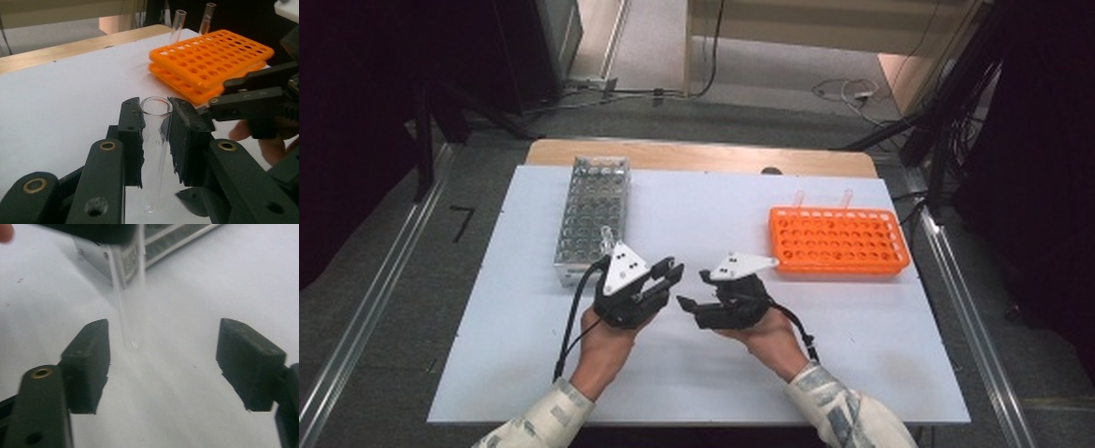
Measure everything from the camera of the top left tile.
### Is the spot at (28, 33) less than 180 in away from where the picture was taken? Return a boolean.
True

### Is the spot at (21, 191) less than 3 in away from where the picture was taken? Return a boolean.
True

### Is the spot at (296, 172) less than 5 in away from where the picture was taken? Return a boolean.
True

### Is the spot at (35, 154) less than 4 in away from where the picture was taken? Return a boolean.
False

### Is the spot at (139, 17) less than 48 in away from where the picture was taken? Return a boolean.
False

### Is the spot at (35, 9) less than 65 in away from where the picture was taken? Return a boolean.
True

